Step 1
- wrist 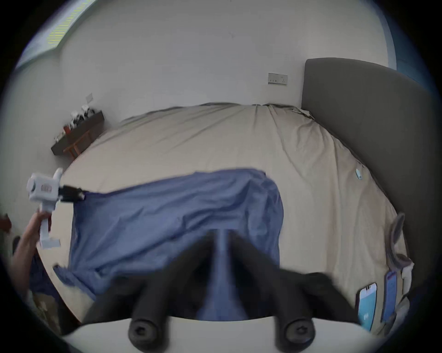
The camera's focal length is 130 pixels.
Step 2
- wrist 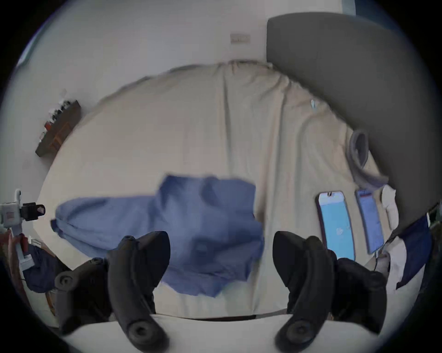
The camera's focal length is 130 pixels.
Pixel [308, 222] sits 0.20 metres from the camera.
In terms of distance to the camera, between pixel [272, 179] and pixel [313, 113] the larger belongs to pixel [313, 113].
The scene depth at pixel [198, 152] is 0.30 metres.
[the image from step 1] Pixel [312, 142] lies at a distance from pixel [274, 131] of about 0.19 metres.
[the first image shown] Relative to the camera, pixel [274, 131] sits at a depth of 0.59 metres.
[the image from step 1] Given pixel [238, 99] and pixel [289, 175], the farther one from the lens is pixel [238, 99].
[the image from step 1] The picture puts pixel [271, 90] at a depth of 0.94 metres.
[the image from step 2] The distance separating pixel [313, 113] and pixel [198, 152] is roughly 0.44 metres.
